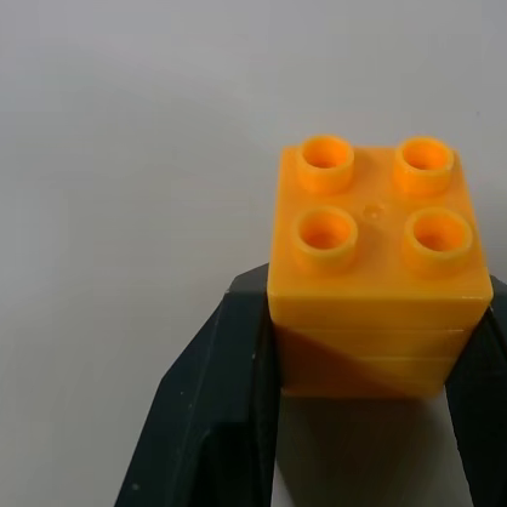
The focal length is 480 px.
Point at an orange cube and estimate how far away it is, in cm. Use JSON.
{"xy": [379, 283], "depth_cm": 6.9}
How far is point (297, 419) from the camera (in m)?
0.085
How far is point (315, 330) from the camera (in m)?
0.074
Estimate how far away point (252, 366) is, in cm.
6.2
